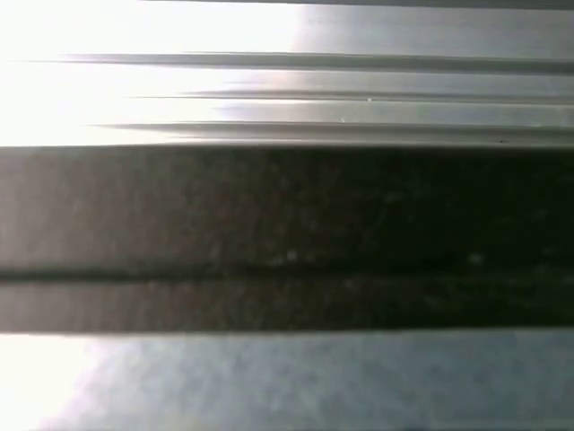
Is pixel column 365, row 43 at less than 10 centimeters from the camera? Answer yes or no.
No.
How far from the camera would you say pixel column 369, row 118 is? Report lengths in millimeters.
199 millimeters.
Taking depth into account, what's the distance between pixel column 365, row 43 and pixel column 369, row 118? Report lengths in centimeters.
4.3 centimeters.
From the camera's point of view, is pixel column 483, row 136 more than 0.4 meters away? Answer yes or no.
No.
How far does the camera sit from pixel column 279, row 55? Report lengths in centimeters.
19.9 centimeters.
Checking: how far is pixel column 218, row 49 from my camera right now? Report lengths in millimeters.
198 millimeters.
